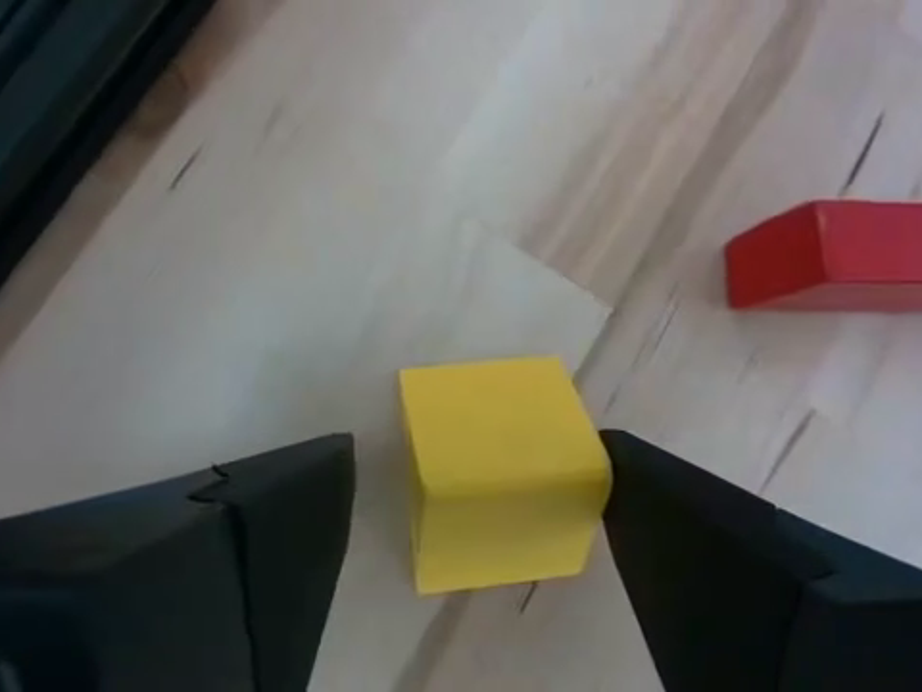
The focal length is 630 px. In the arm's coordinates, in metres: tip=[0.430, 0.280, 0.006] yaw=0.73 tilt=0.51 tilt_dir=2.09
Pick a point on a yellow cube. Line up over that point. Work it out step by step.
Yellow cube: pixel (500, 468)
Spot straight below the gripper: (472, 460)
Gap right in the image: about -0.001 m
Gap up in the image: about -0.001 m
Image right, in the arm's axes = (cos(yaw), sin(yaw)) = (cos(0.73), sin(0.73)) = (0.745, 0.667)
Image up, in the arm's axes = (-sin(yaw), cos(yaw)) = (-0.667, 0.745)
Move = gap right * image right + gap up * image up = -0.001 * (0.745, 0.667) + (-0.001) * (-0.667, 0.745) = (0.000, -0.001) m
Target = tip + move = (0.430, 0.280) + (0.000, -0.001) = (0.430, 0.279) m
Length of the move = sqrt(0.000^2 + (-0.001)^2) = 0.001 m
Lined up already (within 0.02 m)? 0.001 < 0.02, so yes
